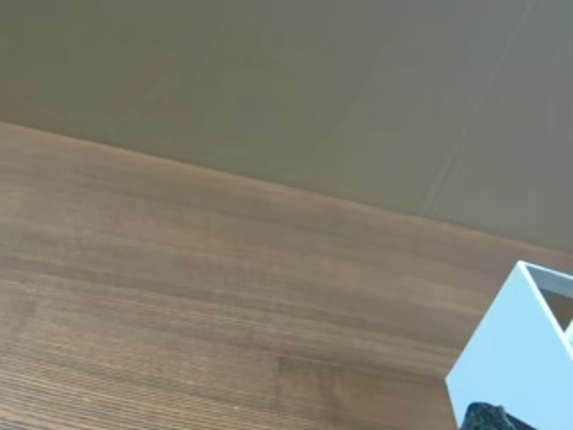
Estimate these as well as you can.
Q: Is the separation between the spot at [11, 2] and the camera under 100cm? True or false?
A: true
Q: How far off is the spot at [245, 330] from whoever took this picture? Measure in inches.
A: about 15.9in
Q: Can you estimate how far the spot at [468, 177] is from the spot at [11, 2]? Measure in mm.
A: about 506mm
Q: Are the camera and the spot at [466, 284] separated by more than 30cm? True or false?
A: true
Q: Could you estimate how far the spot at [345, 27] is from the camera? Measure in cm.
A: about 57.6cm
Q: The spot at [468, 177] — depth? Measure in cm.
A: about 66.6cm
